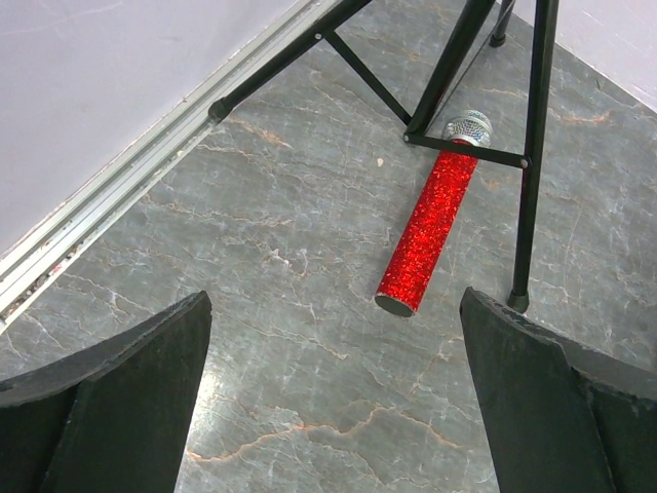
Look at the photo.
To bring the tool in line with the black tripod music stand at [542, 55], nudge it right.
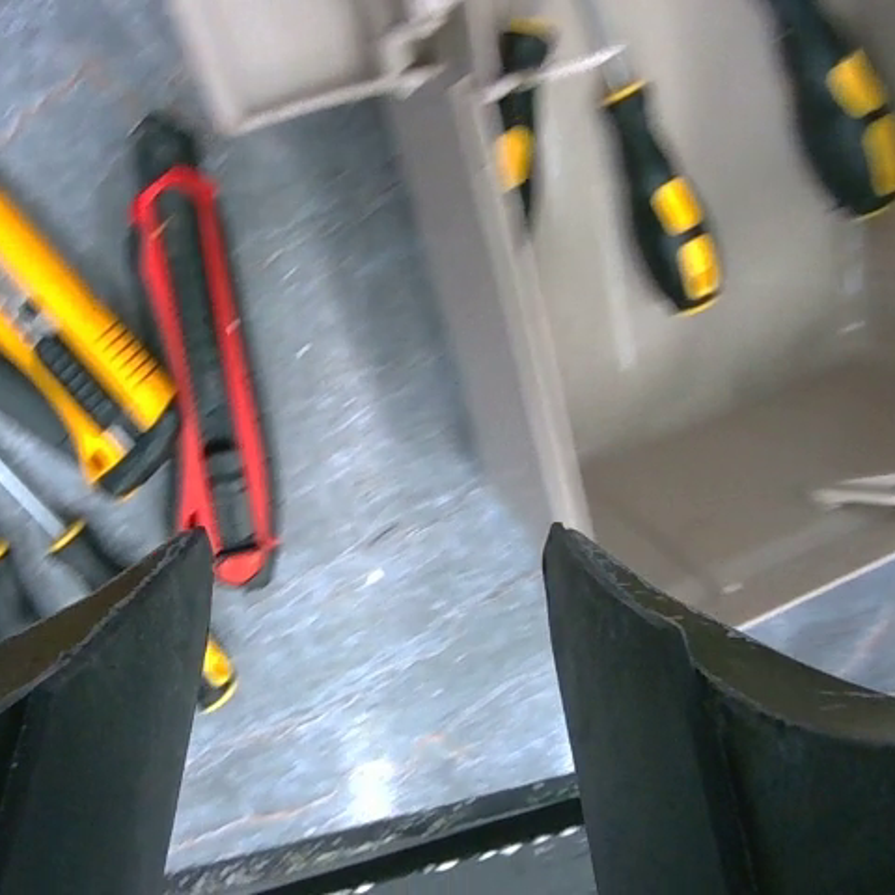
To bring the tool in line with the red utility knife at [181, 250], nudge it left.
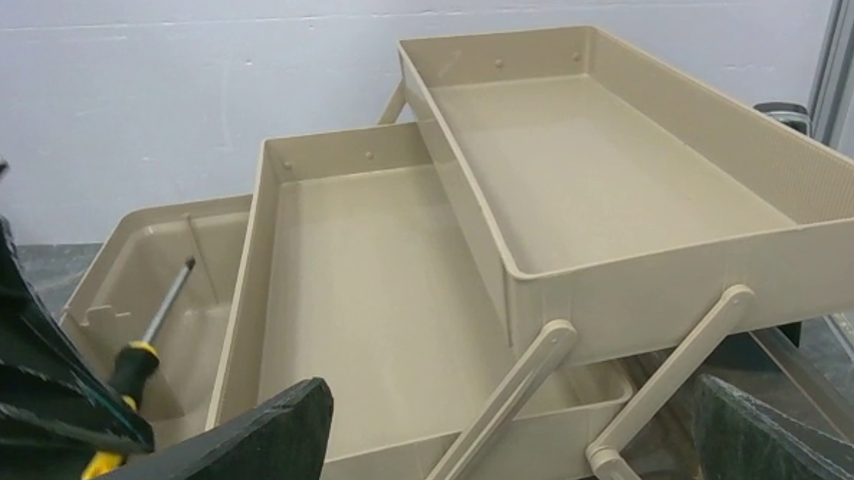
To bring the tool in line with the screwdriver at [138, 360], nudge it left.
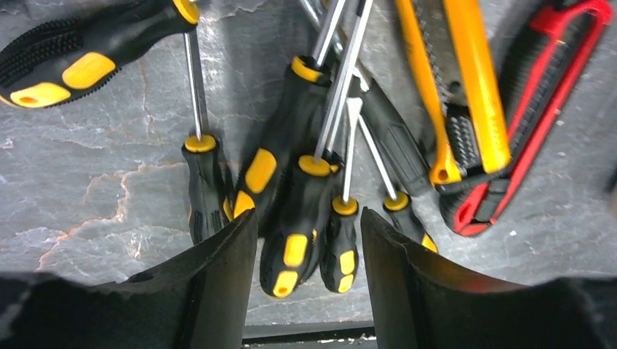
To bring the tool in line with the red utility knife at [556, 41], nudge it right.
